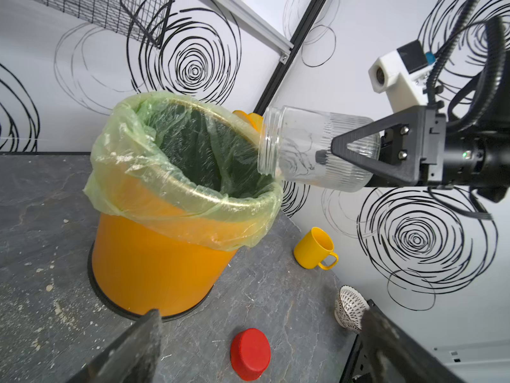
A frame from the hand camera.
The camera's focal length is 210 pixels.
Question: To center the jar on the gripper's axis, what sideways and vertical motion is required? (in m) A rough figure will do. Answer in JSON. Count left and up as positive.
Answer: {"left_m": -0.05, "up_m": 0.03}

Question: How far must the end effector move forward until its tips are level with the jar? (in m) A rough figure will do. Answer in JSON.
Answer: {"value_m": 0.16}

